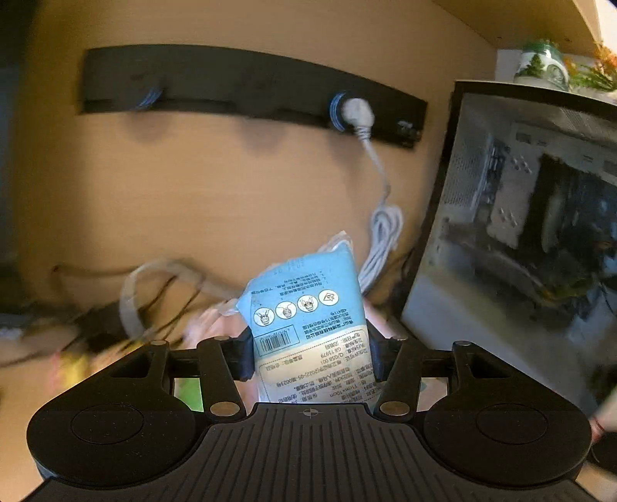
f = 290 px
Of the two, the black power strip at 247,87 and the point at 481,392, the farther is the black power strip at 247,87.
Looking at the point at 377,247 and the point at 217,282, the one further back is the point at 377,247.
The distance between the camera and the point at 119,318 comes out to 30.8 centimeters.
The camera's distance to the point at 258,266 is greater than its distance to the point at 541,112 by 20.0 centimeters.
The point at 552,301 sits 23.7 centimeters from the camera.
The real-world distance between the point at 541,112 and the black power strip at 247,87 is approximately 34.7 centimeters.
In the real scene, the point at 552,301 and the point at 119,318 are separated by 51.9 centimeters, point to point.
